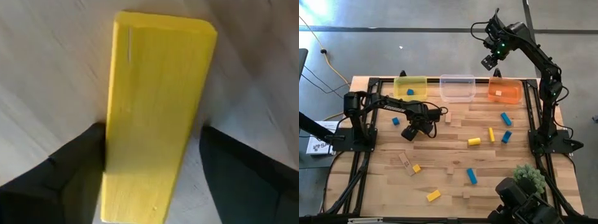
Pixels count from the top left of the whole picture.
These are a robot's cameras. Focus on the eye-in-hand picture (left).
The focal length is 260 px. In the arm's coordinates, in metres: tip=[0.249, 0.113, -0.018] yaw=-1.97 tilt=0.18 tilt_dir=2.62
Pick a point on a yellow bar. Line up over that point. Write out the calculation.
Yellow bar: at (155, 118)
Spot straight below the gripper: (157, 138)
Error right in the image ≈ -0.003 m
Error up in the image ≈ 0.022 m
Image right, in the arm's axes = (cos(yaw), sin(yaw)) = (cos(-1.97), sin(-1.97)) = (-0.389, -0.921)
Image up, in the arm's axes = (-sin(yaw), cos(yaw)) = (0.921, -0.389)
Move = error right × image right + error up × image up = -0.003 × (-0.389, -0.921) + 0.022 × (0.921, -0.389) = (0.021, -0.006) m
Target = tip + move = (0.249, 0.113) + (0.021, -0.006) = (0.270, 0.107) m
Distance to move = √(0.021² + (-0.006)²) = 0.022 m
Lined up before moving (within 0.02 m)? 0.022 ≥ 0.02, so no
